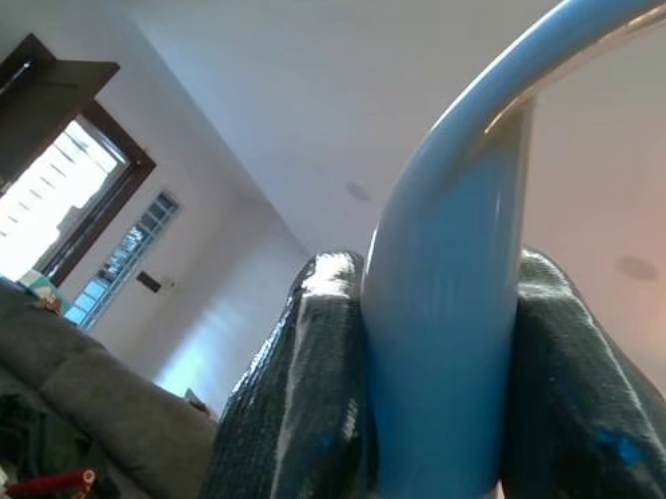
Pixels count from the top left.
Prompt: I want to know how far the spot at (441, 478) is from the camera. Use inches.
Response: approximately 2.9 in

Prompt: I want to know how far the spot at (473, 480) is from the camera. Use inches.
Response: approximately 2.9 in

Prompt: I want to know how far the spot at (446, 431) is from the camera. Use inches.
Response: approximately 2.8 in

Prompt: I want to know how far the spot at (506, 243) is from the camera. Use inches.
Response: approximately 2.6 in

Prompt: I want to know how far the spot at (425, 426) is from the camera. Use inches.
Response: approximately 2.8 in

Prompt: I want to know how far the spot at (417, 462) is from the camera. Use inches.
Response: approximately 2.9 in

